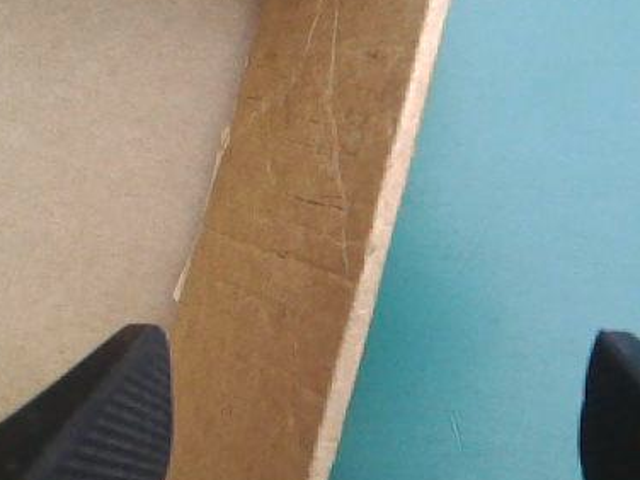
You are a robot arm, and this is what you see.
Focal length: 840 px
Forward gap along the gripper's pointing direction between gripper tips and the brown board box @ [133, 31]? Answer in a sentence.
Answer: Projected onto the approach axis, the distance from the fingertips to the brown board box @ [133, 31] comes to 17.7 cm.
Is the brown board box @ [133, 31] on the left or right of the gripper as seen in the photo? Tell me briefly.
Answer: The brown board box @ [133, 31] lies to the gripper's left.
